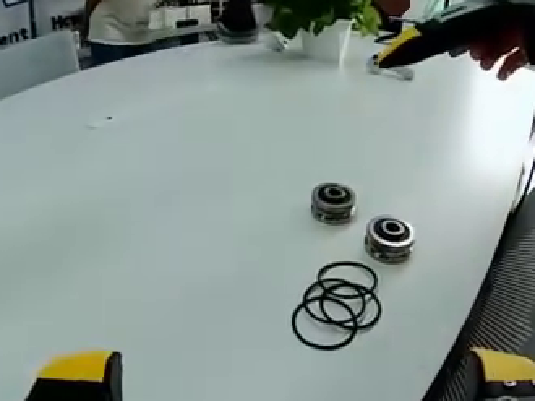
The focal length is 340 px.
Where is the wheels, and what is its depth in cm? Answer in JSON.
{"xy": [334, 203], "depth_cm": 30.7}
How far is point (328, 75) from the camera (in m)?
0.78
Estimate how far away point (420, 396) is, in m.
0.18
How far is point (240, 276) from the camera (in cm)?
25.1
